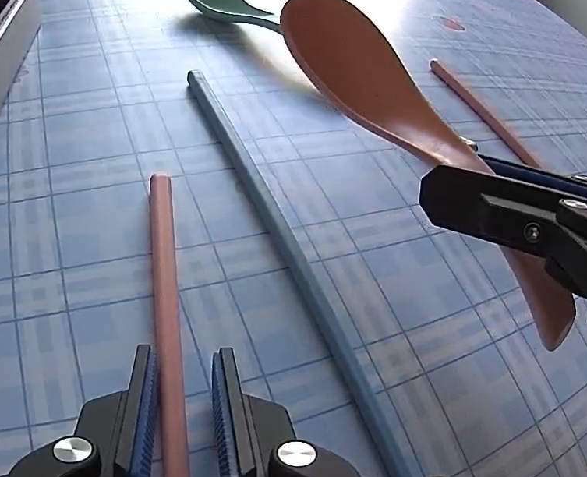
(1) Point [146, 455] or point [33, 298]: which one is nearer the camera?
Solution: Point [146, 455].
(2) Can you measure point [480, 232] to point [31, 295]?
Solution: 0.134 m.
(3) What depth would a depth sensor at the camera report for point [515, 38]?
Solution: 0.404 m.
